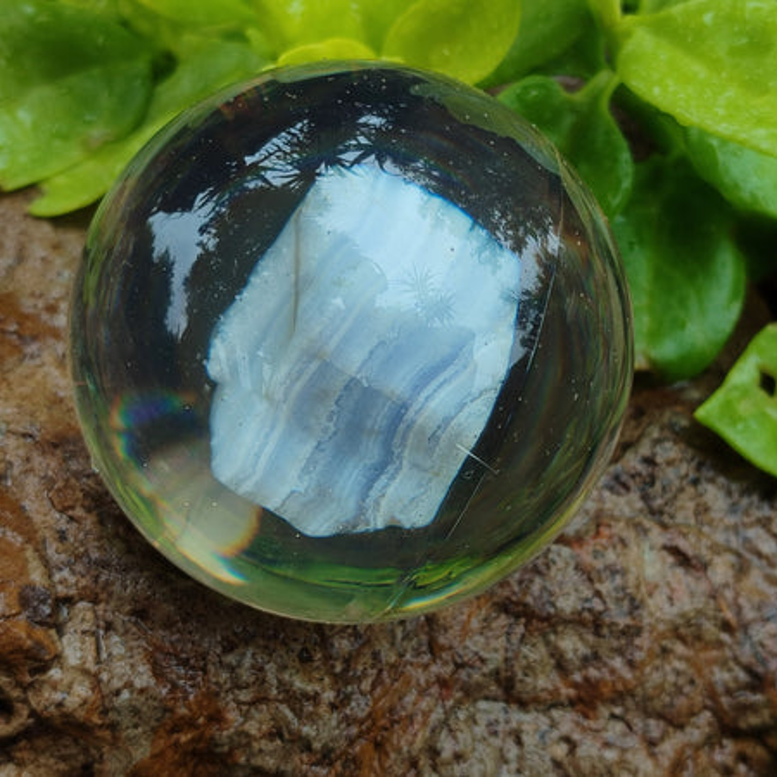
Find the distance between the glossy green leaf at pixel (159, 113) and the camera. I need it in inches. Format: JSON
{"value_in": 7.8}

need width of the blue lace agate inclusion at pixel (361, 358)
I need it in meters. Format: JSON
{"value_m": 0.029}

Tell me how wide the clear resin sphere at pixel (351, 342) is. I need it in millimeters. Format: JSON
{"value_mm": 47}

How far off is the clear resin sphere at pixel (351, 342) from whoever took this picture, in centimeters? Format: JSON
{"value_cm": 13.9}

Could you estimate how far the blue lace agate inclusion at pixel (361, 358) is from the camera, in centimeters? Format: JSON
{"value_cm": 13.9}

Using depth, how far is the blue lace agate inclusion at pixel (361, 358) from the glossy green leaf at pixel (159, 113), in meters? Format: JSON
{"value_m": 0.070}

